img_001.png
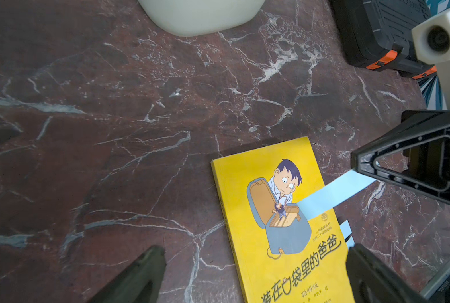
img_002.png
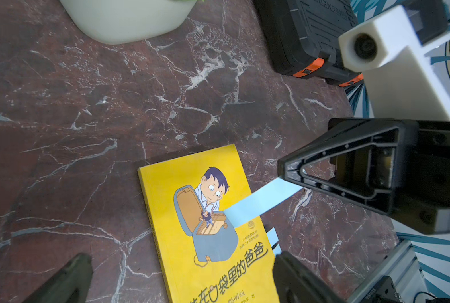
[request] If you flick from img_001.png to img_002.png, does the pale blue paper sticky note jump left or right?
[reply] left
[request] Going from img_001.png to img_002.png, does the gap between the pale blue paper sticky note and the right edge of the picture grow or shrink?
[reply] grow
